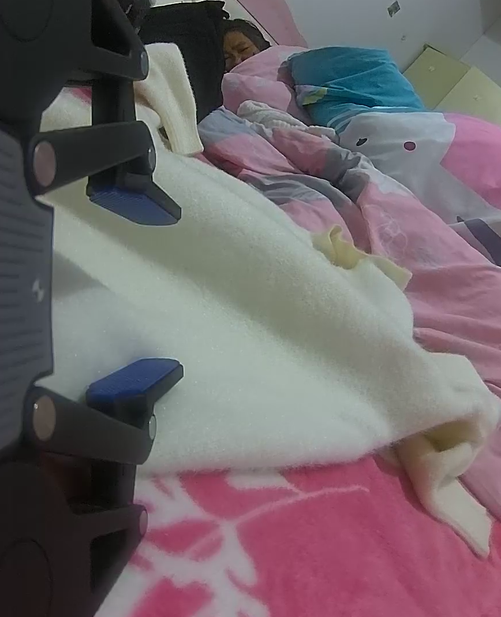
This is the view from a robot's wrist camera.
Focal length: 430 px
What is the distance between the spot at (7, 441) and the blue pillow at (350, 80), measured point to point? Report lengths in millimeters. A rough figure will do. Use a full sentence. The 3D distance between the spot at (7, 441) and the blue pillow at (350, 80) comes to 978 mm.
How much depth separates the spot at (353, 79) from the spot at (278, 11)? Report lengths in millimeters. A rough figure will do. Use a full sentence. How much farther the spot at (278, 11) is than the spot at (353, 79) from the camera: 625 mm.
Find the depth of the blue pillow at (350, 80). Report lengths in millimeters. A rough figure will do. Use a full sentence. The camera sees the blue pillow at (350, 80) at a depth of 838 mm.
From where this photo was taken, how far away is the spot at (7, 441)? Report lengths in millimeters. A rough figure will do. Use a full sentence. The spot at (7, 441) lies at roughly 50 mm from the camera.
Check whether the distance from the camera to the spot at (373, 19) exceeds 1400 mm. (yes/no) Yes.
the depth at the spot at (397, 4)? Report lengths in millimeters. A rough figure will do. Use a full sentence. From where the picture was taken, the spot at (397, 4) is about 1768 mm away.
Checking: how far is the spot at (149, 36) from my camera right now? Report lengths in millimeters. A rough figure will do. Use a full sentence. The spot at (149, 36) lies at roughly 569 mm from the camera.
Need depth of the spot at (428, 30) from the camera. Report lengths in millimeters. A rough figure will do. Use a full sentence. In this image, the depth of the spot at (428, 30) is roughly 2051 mm.
